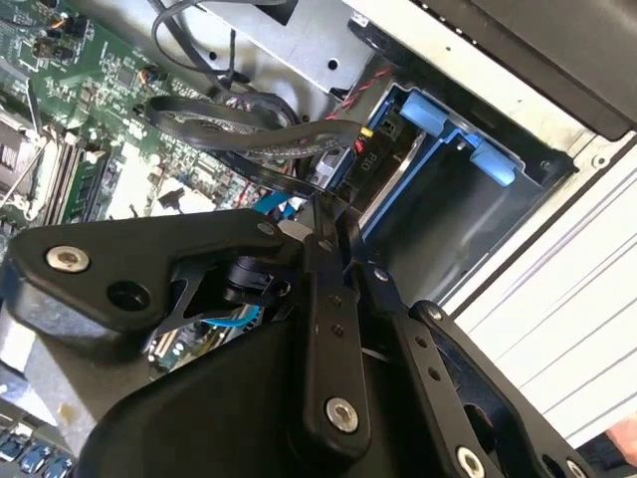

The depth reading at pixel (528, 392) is 37 centimeters.
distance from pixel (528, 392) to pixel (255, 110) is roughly 35 centimeters
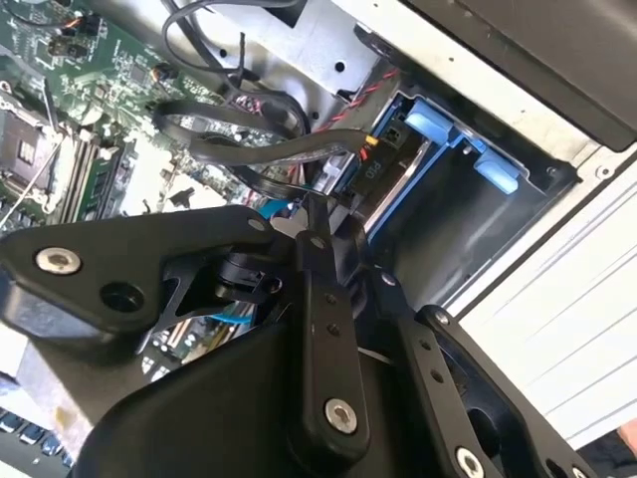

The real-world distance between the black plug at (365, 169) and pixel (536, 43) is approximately 7 centimeters.
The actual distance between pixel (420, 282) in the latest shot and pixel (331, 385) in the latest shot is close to 15 centimeters.
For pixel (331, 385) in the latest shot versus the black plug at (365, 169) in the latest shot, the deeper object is the black plug at (365, 169) in the latest shot.
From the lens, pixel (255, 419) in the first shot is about 7 centimeters away.
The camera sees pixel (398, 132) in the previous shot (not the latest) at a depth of 15 centimeters.
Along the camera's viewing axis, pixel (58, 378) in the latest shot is 7 centimeters out.
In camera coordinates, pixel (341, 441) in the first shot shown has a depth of 6 centimeters.
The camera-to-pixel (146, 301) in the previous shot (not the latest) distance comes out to 7 centimeters.
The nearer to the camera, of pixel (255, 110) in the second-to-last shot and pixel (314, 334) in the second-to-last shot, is pixel (314, 334) in the second-to-last shot.
